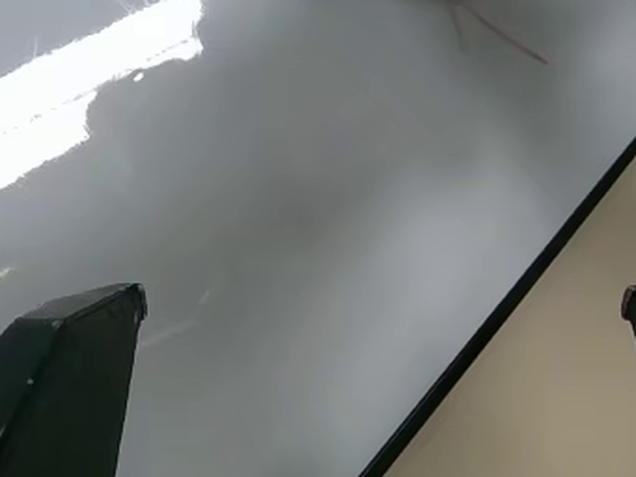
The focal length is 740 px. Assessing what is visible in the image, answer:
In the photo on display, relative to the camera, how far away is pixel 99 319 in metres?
0.086

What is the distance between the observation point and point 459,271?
19.9 centimetres

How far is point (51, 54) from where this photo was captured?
145 mm

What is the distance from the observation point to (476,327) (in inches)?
7.81

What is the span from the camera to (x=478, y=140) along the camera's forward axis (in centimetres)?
20.9

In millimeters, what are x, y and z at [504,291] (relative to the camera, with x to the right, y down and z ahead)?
(52, 15, 206)

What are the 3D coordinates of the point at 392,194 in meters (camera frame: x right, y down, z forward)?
(0.019, -0.011, 0.189)

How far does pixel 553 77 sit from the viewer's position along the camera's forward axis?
231 millimetres

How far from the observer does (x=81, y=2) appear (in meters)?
0.150

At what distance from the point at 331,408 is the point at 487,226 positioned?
0.073 metres

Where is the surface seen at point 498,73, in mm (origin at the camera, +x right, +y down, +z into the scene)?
(53, -49, 216)

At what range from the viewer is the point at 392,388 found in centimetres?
17.9

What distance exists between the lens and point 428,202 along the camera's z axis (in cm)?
19.5

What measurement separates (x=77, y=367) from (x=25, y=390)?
0.033ft
